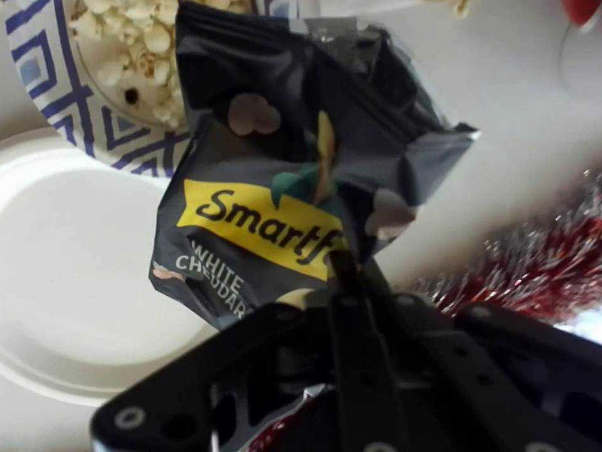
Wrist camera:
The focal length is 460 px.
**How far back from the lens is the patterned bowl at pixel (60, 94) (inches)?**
9.8 in

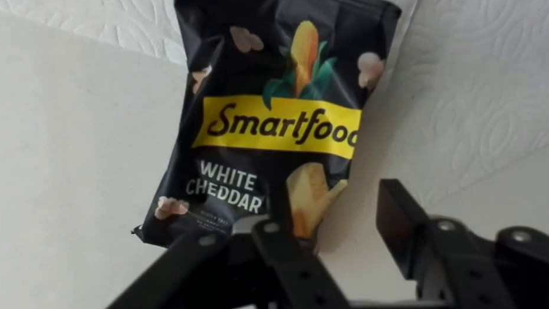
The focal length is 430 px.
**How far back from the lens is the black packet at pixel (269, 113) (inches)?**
8.3 in

